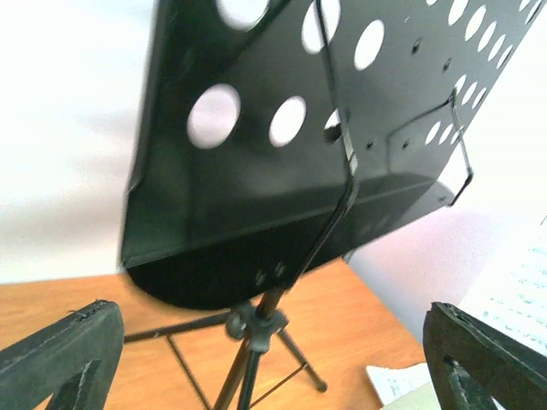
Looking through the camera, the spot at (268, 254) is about 0.172 metres away.
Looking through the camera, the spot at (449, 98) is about 0.293 metres away.
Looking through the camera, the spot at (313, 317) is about 0.765 metres away.
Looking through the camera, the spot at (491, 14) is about 0.257 metres away.
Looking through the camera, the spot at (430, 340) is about 0.091 metres away.
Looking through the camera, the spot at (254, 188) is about 0.165 metres away.
